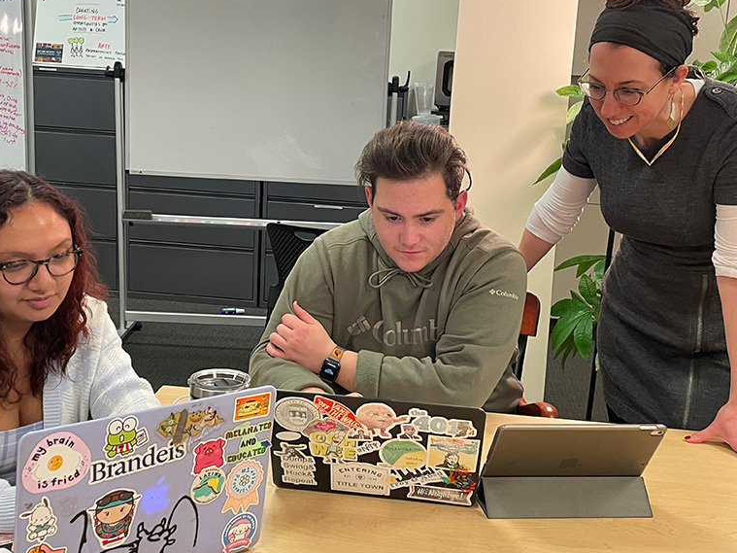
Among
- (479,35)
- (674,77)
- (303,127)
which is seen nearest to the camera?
(674,77)

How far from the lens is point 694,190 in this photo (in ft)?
5.12

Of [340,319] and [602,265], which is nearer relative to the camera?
[340,319]

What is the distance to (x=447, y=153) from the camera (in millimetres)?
1416

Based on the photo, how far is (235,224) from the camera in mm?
3884

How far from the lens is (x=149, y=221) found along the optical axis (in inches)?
152

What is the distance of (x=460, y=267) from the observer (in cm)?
153

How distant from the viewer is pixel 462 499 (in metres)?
1.21

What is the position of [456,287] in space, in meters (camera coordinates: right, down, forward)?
(0.17, 0.02, 1.53)

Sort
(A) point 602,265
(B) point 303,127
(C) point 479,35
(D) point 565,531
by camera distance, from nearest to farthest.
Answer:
(D) point 565,531
(C) point 479,35
(A) point 602,265
(B) point 303,127

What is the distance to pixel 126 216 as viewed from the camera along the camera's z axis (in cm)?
389

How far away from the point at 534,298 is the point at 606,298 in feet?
0.53

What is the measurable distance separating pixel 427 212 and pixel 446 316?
0.77 ft

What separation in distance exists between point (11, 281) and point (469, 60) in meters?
1.69

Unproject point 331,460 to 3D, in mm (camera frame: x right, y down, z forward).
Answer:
(-57, 280, 1199)

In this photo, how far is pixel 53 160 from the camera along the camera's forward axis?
15.7 feet

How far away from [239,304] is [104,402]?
3588 mm

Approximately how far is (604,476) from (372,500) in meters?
0.37

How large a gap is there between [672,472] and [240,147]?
109 inches

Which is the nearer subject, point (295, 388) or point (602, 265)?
point (295, 388)

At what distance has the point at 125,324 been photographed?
4221 mm

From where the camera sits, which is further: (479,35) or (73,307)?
(479,35)

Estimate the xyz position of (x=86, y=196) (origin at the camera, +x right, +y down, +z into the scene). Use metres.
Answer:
(-1.76, -0.50, 4.85)
